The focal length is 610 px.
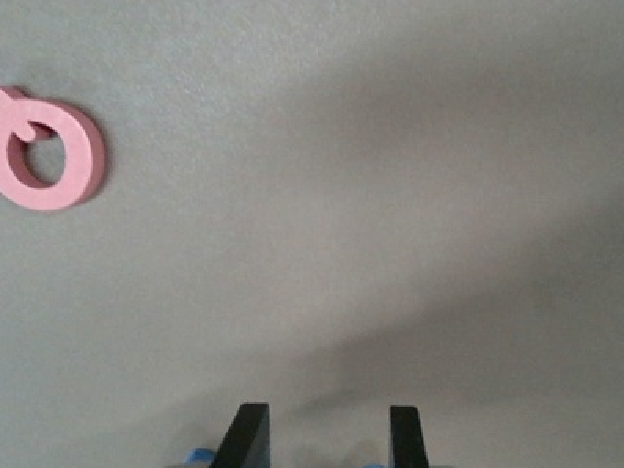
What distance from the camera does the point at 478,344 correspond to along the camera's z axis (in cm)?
18.3

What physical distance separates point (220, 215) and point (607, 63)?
117 mm

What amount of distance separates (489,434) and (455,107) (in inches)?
4.06

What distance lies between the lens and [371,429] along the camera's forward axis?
0.640ft

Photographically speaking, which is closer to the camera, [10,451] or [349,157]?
[349,157]

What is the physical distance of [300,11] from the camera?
0.166 metres

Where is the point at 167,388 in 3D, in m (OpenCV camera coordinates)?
(-0.046, 0.050, 0.202)

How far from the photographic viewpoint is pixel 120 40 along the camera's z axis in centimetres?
17.6

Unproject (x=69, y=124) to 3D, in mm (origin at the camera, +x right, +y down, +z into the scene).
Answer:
(-67, -31, 176)

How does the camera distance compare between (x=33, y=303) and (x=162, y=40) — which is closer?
(x=162, y=40)

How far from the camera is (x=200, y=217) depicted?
0.185m

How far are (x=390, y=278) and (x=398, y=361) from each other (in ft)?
0.090

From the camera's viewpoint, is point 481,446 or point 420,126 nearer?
point 420,126

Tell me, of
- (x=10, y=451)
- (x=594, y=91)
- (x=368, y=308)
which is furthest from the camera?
(x=10, y=451)

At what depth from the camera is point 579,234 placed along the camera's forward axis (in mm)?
170

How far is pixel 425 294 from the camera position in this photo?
181 mm

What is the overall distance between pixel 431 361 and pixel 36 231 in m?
0.128

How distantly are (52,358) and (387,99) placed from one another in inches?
5.32

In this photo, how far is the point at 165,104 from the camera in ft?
0.585

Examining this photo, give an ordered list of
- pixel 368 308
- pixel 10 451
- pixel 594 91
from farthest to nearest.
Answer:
pixel 10 451 > pixel 368 308 > pixel 594 91

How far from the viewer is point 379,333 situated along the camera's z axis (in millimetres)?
186

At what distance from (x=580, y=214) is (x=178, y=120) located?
11.9 centimetres

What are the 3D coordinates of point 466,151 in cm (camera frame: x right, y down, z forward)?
(4.4, -2.3, 16.9)
